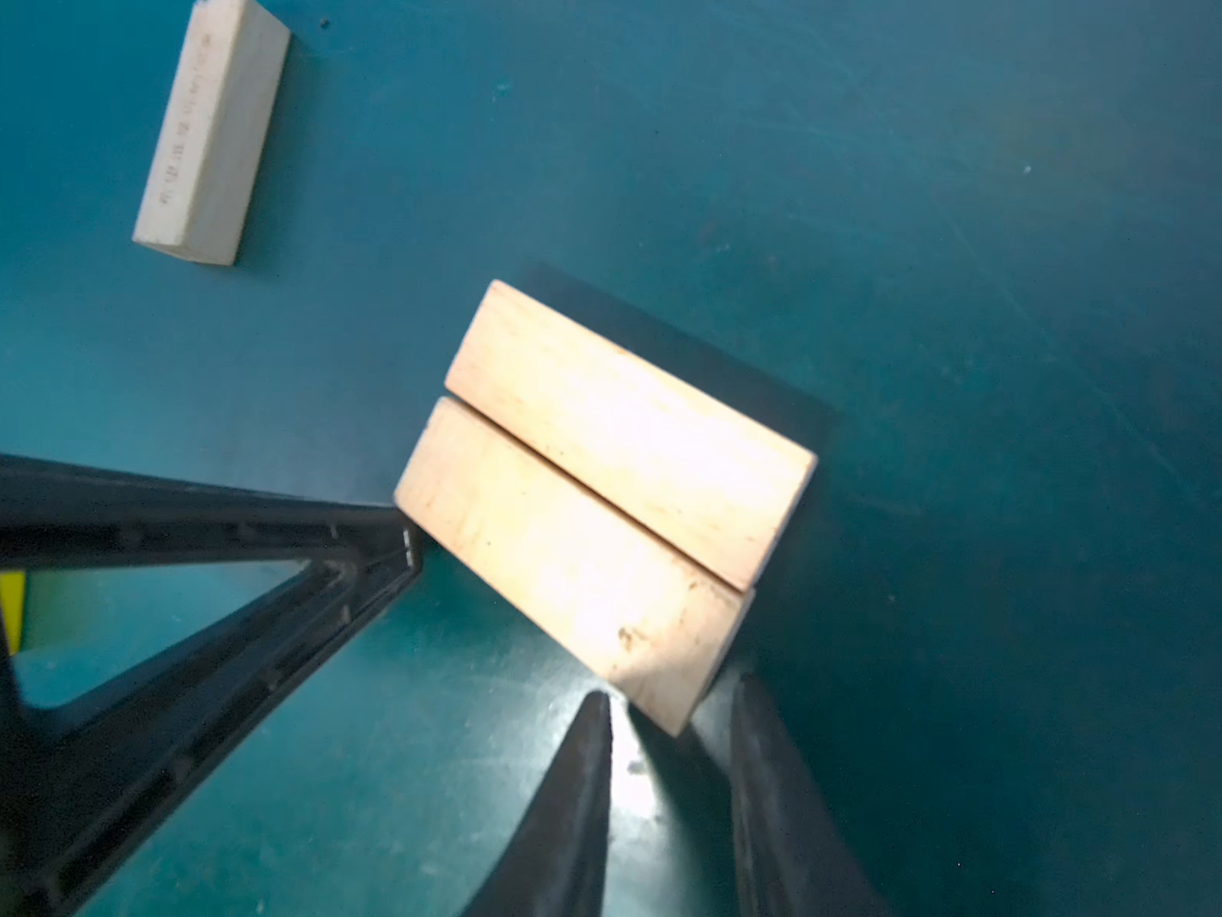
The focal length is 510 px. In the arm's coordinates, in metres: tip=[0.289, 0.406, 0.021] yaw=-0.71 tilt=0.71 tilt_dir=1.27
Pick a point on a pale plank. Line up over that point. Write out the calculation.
Pale plank: pixel (643, 616)
Going straight down, the gripper lands at: (659, 716)
Gap right in the image ~ 0.001 m
Gap up in the image ~ 0.018 m
Image right, in the arm's axes = (cos(yaw), sin(yaw)) = (cos(-0.71), sin(-0.71)) = (0.758, -0.652)
Image up, in the arm's axes = (-sin(yaw), cos(yaw)) = (0.652, 0.758)
Move = gap right * image right + gap up * image up = 0.001 * (0.758, -0.652) + 0.018 * (0.652, 0.758) = (0.012, 0.013) m
Goal = tip + move = (0.289, 0.406) + (0.012, 0.013) = (0.301, 0.419) m
Distance to move = sqrt(0.012**2 + 0.013**2) = 0.018 m
Lined up to begin with (within 0.02 m)? 0.018 < 0.02, so yes
